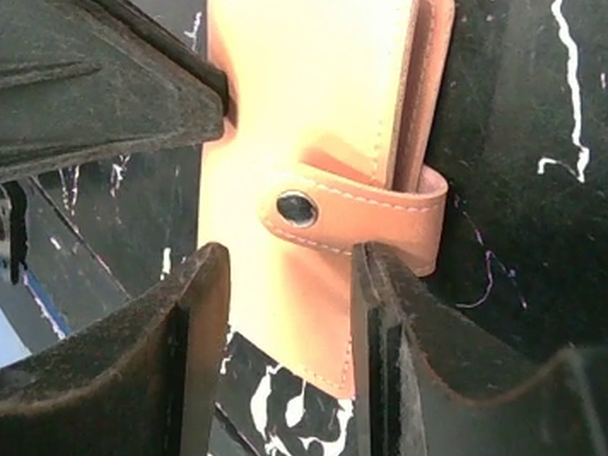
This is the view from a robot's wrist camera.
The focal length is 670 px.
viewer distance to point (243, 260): 19.2 centimeters
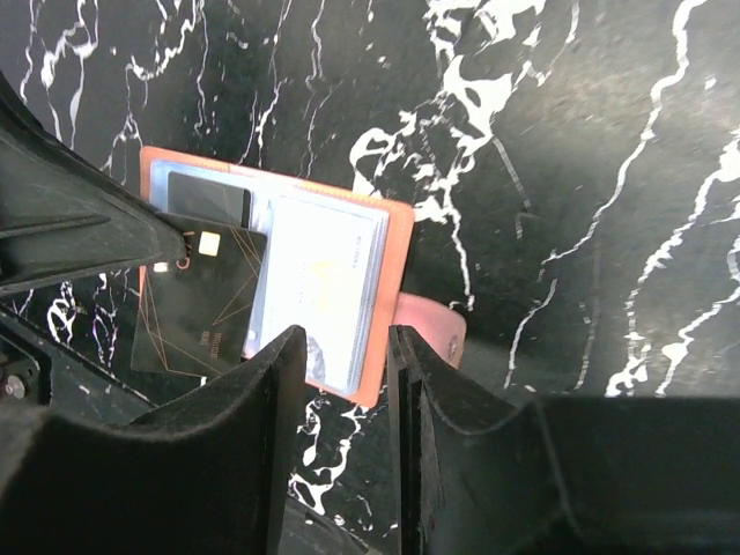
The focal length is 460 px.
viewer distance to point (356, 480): 25.0 centimeters
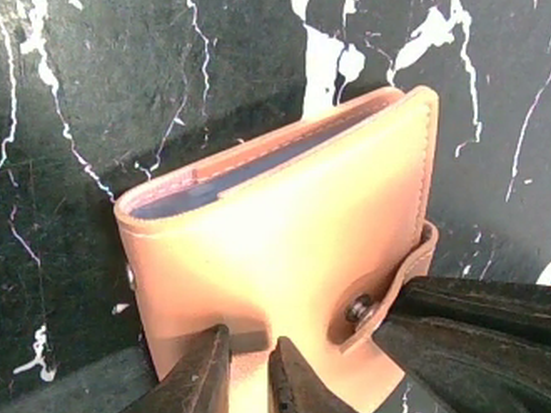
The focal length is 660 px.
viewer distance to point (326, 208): 13.9 centimeters
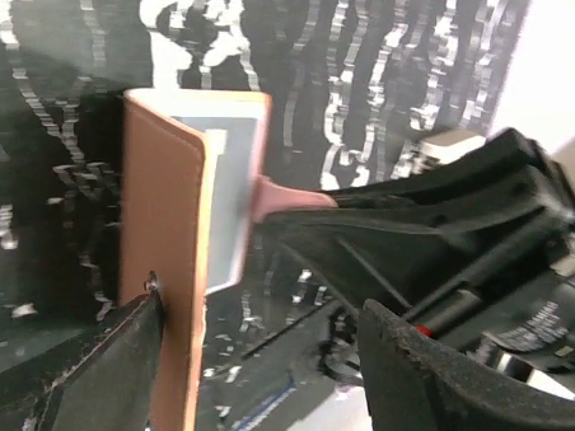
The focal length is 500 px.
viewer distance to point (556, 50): 60.8 centimeters
